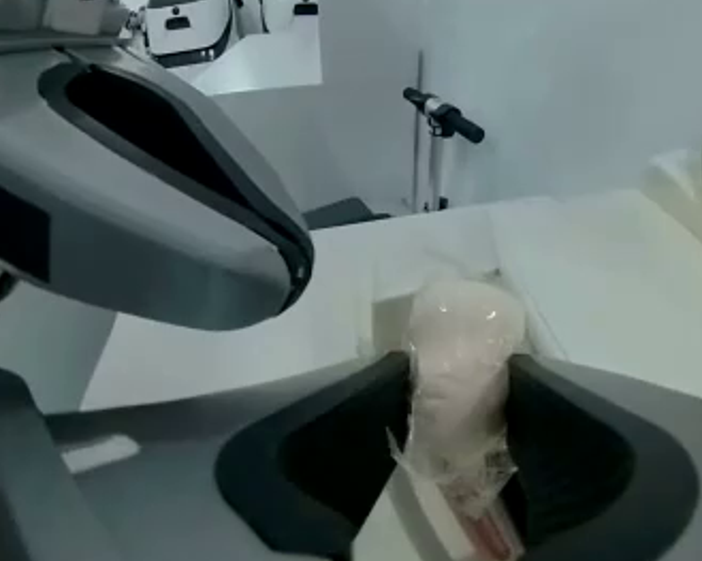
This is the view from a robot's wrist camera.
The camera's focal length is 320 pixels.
Could you estimate how far the surface at (540,389) is from the camera?
A. 0.386 meters
B. 0.082 meters
C. 0.178 meters
B
Which is nearest the camera out of the surface at (383,378) and the surface at (342,254)?
A. the surface at (342,254)
B. the surface at (383,378)
B
I need the actual distance from the surface at (342,254) to the surface at (470,214), not the on-screen one.
A. 0.131 meters
B. 0.068 meters
C. 0.019 meters
D. 0.036 meters
A
Compute the depth of the surface at (470,214) in camera coordinates.
A. 0.299 meters
B. 0.809 meters
C. 0.182 meters
D. 0.492 meters
A
